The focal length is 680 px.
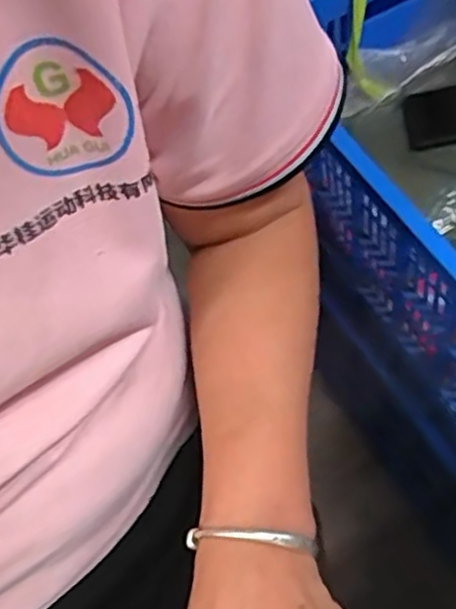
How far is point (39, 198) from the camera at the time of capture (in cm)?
25.2

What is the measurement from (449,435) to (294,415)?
1.571ft

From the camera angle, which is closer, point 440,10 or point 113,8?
point 113,8

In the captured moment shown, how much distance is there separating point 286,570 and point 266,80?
0.212 meters

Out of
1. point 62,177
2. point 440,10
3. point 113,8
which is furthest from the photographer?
point 440,10

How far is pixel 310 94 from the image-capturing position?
0.332 meters

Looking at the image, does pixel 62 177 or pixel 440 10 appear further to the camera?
pixel 440 10

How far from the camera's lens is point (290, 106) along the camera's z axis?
1.069 ft

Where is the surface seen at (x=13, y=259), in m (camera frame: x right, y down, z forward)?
(-0.074, -0.015, 0.255)

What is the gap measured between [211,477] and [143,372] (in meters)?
0.068

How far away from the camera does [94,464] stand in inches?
13.14

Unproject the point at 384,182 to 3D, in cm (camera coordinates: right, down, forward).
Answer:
(13.8, -10.5, 59.7)

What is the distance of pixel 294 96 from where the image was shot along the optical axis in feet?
1.066

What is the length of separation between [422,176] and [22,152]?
0.596 metres

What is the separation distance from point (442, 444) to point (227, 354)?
19.80 inches

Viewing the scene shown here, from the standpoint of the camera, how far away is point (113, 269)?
283 mm

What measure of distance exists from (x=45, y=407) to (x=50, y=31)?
5.94 inches

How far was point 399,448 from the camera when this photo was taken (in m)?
0.904

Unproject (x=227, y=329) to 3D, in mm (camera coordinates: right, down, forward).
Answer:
(1, 14, 359)

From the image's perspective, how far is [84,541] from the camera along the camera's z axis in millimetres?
351

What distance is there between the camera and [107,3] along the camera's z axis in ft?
0.721

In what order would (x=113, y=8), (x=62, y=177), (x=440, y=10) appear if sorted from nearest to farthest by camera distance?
(x=113, y=8), (x=62, y=177), (x=440, y=10)
